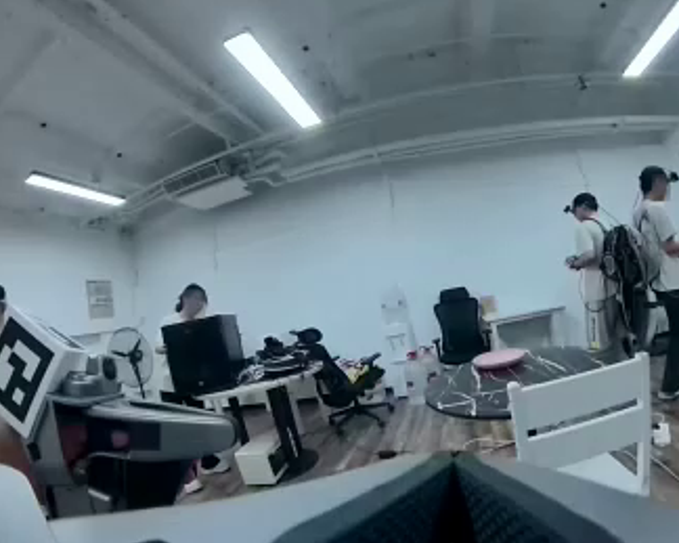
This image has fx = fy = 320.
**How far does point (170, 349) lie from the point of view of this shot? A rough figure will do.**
223 cm

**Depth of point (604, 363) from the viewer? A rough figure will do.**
83 cm

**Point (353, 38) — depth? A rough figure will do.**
289 cm

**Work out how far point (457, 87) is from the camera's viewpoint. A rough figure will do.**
265 cm

